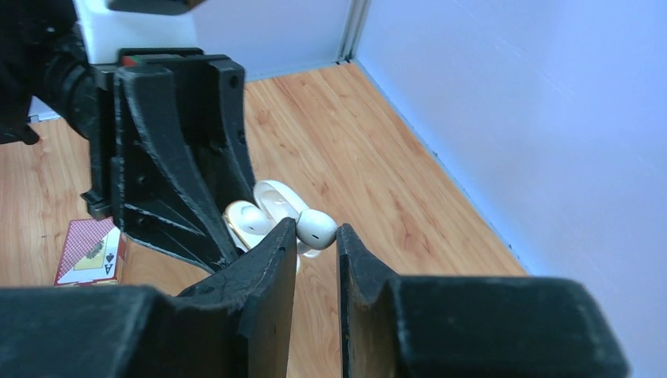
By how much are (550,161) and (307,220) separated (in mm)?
498

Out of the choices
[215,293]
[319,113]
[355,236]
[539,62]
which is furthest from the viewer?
[319,113]

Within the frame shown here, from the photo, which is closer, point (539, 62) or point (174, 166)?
point (174, 166)

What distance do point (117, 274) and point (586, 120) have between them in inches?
25.16

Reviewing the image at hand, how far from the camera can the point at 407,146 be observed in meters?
0.677

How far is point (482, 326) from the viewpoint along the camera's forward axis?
0.031m

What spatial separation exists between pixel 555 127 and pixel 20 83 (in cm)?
58.3

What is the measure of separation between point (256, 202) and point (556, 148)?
474 millimetres

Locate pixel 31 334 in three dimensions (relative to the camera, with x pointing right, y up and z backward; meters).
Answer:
(-0.028, -0.014, -0.031)

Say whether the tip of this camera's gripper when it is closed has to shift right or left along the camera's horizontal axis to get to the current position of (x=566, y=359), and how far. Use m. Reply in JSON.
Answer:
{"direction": "right", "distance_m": 0.027}

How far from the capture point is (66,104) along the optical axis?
0.617ft

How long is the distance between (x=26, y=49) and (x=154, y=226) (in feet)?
0.399

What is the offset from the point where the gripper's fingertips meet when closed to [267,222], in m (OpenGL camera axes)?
(-0.028, -0.001, -0.033)

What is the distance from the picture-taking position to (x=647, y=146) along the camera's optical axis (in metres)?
0.397

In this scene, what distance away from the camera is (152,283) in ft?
1.434

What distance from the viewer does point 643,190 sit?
413 millimetres

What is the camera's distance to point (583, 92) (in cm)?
43.8

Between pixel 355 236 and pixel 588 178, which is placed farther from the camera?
pixel 588 178

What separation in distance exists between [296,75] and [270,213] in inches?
23.45

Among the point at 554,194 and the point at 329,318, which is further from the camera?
the point at 554,194

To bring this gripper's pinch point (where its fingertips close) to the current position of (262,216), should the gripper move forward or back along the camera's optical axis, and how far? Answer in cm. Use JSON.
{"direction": "forward", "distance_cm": 3.3}

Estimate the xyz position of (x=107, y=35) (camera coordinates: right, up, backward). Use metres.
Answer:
(-0.100, 0.068, -0.150)

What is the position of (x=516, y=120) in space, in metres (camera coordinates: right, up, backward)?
(0.292, 0.105, -0.526)

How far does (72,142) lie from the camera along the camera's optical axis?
527 millimetres

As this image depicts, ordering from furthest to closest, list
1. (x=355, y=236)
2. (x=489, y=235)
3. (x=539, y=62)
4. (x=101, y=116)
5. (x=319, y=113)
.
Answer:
(x=319, y=113) > (x=489, y=235) > (x=539, y=62) > (x=101, y=116) > (x=355, y=236)

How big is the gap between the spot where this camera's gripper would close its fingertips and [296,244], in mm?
12

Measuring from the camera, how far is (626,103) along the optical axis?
0.403 m
